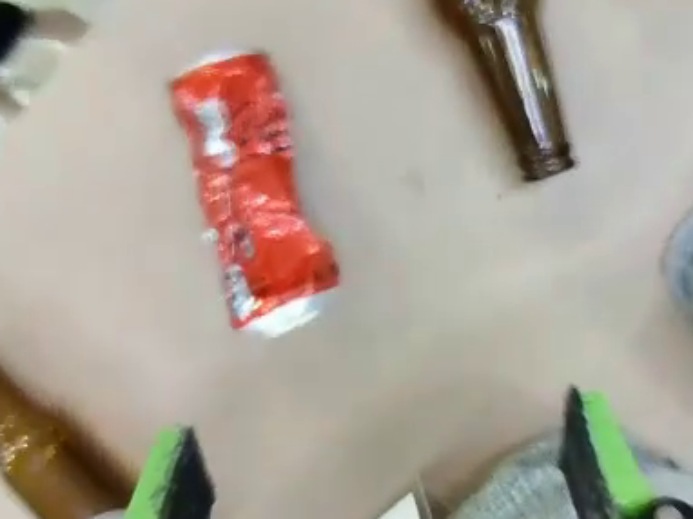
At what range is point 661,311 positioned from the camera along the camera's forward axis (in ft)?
0.994

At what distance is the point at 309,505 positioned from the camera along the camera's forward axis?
33.4 centimetres

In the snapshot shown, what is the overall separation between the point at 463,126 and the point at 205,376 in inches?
7.21

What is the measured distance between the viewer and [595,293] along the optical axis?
307mm

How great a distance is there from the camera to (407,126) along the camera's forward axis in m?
0.315

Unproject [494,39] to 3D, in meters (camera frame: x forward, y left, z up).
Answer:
(0.271, -0.064, 0.096)

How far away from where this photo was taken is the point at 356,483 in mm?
330

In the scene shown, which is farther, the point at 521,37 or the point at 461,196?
the point at 461,196

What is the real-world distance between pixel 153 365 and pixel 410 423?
13.9cm

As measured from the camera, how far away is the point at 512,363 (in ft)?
1.034

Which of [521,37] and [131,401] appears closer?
[521,37]

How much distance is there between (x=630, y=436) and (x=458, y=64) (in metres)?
0.207

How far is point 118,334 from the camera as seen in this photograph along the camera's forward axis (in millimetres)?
342

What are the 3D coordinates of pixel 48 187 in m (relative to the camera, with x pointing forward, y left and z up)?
(0.344, 0.168, 0.040)

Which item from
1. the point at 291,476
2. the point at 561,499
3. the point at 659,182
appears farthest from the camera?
the point at 291,476

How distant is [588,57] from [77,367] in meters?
0.319

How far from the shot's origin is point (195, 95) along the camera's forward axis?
0.921 ft

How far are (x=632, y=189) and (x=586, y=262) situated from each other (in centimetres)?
4.3

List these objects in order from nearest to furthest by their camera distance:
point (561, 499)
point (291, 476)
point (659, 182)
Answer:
point (561, 499)
point (659, 182)
point (291, 476)

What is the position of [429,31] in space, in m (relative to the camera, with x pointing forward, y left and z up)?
(0.311, -0.041, 0.113)

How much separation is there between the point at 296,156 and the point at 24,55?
3.502ft

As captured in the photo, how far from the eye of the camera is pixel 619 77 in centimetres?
30.0

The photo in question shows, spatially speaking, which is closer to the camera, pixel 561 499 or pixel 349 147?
pixel 561 499
